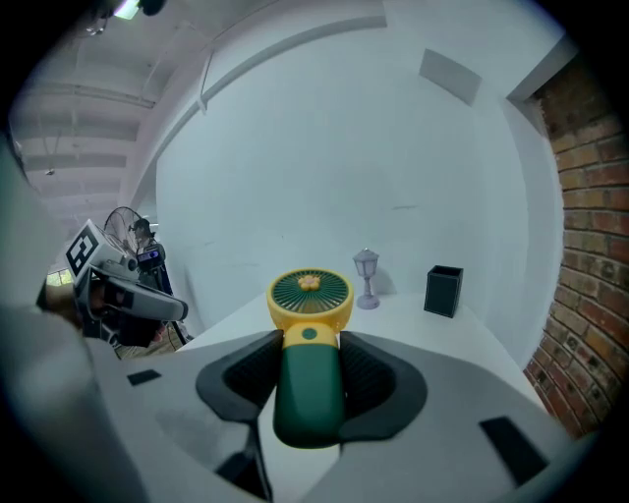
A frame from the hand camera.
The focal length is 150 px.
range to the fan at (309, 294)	11.7 centimeters
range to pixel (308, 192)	53.8 centimeters
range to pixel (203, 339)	35.3 centimeters
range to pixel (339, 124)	44.5 centimeters
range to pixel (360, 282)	53.7 centimeters
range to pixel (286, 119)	49.8 centimeters
